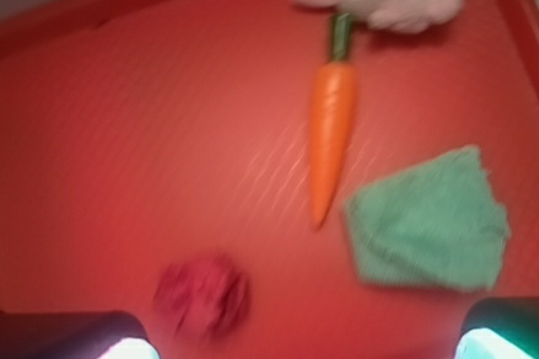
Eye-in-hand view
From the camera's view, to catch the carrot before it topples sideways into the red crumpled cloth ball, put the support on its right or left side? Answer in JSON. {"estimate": "left"}
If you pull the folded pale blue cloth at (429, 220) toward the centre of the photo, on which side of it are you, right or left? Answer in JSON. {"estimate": "left"}
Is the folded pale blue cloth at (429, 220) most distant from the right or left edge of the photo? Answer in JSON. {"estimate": "left"}
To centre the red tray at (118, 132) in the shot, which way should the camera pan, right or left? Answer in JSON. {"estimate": "left"}
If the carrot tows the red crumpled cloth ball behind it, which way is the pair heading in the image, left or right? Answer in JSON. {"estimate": "right"}
